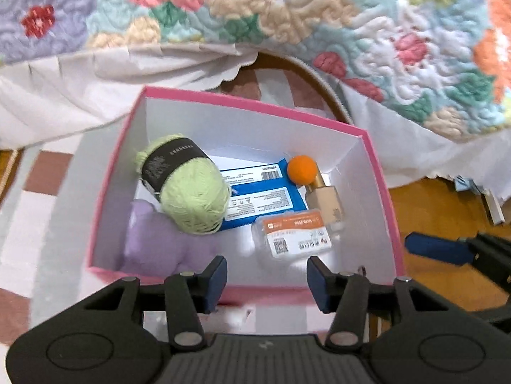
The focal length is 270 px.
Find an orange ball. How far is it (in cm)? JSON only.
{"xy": [301, 171], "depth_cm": 33.5}
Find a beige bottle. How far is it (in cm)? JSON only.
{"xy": [327, 201], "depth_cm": 33.9}
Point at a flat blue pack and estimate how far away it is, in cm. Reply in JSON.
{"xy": [262, 190], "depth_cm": 33.6}
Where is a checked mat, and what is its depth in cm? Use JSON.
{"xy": [41, 180], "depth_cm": 26.3}
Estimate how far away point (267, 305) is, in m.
0.286
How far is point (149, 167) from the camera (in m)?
0.256
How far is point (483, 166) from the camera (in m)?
0.437
